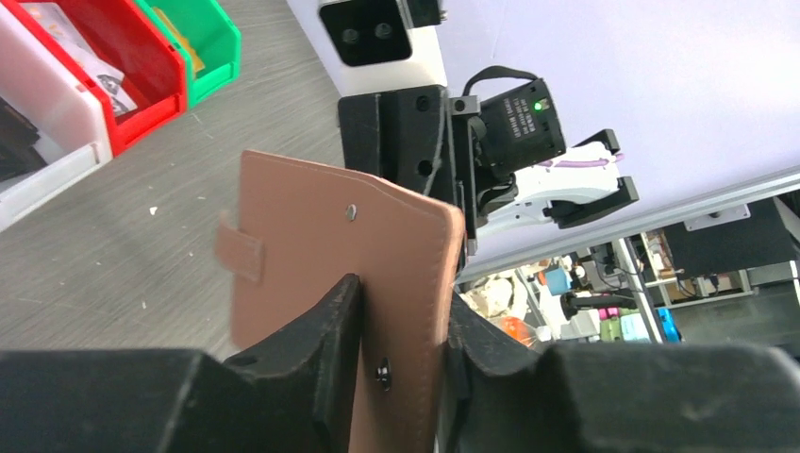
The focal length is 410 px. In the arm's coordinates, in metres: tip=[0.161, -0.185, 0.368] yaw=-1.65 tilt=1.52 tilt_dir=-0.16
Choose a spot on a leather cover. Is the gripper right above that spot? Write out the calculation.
Leather cover: at (301, 241)
Spot straight below the gripper: (40, 402)
Error right in the image ≈ -0.022 m (measured parallel to the ground, though from here the point appears right of the landing spot)
Error up in the image ≈ 0.015 m
Image right, in the arm's axes = (cos(yaw), sin(yaw)) = (cos(-1.65), sin(-1.65)) = (-0.079, -0.997)
Image up, in the arm's axes = (-sin(yaw), cos(yaw)) = (0.997, -0.079)
Move = error right · image right + error up · image up = -0.022 · (-0.079, -0.997) + 0.015 · (0.997, -0.079) = (0.017, 0.021) m
New position = tip + move = (0.161, -0.185) + (0.017, 0.021) = (0.178, -0.164) m
Distance to move = √(0.017² + 0.021²) = 0.027 m
Lined up (within 0.02 m)? 0.027 ≥ 0.02, so no
